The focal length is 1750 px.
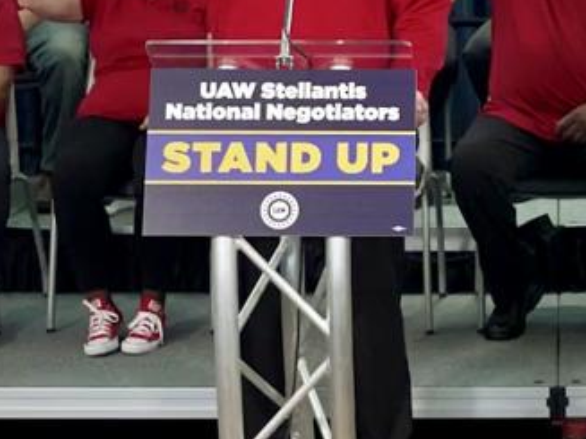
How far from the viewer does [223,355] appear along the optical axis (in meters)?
3.09

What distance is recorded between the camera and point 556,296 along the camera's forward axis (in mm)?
5225

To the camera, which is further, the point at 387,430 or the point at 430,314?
the point at 430,314

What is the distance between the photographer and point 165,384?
4.43 m

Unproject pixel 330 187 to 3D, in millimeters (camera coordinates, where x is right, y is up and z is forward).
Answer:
(65, 56, 3022)

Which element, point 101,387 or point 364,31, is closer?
point 364,31

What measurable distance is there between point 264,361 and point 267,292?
144 millimetres

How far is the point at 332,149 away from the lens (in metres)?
3.03

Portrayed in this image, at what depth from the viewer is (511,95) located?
481 cm

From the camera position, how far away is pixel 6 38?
16.9 ft

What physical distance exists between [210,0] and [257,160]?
2.55ft

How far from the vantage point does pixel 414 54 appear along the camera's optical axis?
12.0ft

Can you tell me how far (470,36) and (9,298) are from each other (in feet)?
5.74

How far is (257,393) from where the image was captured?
363 centimetres

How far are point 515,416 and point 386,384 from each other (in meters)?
0.65

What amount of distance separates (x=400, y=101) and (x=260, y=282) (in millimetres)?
429

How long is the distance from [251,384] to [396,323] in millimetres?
348

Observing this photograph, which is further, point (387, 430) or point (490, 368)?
point (490, 368)

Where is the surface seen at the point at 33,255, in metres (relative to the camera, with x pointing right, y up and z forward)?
(-0.80, -0.11, 5.53)

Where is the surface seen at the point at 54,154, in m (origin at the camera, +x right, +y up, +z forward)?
(-0.69, 0.19, 5.16)

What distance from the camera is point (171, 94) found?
3063 mm
